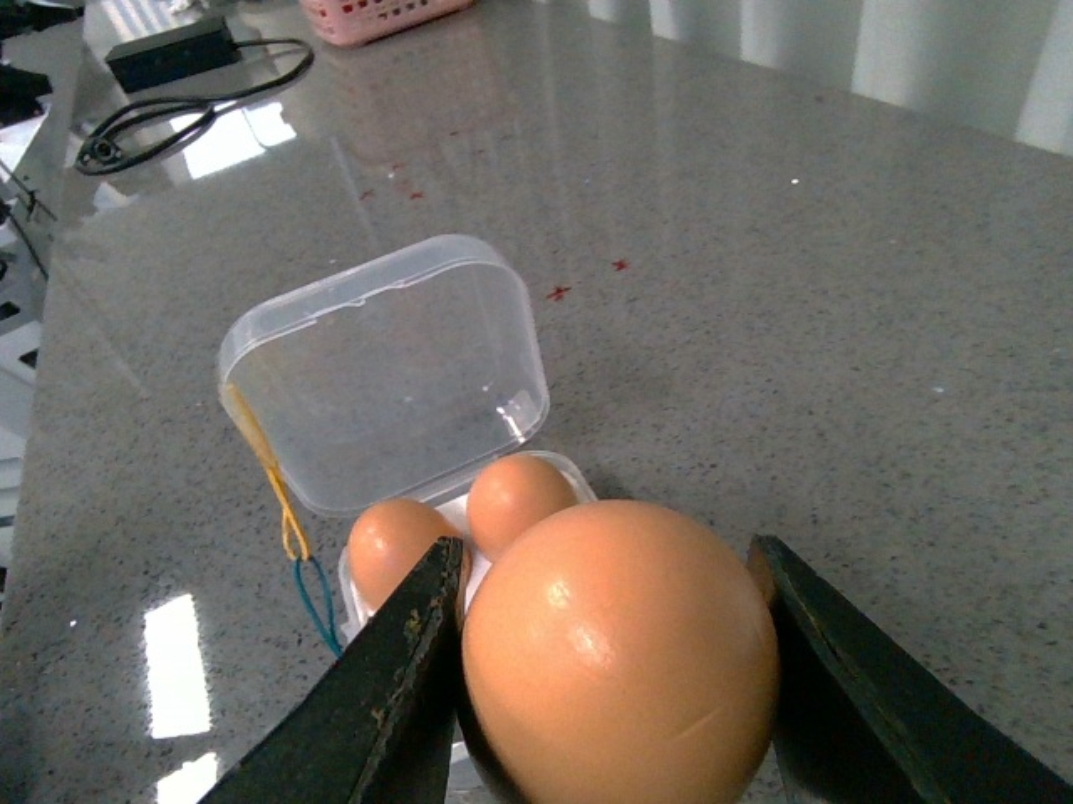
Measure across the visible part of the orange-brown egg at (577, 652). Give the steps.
Real span: about 3.6 cm
Opposite edges: (463, 652), (777, 652)
Span in pixels = 777 - 463 = 314 px
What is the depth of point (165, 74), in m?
0.922
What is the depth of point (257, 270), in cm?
51.9
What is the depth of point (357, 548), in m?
0.232
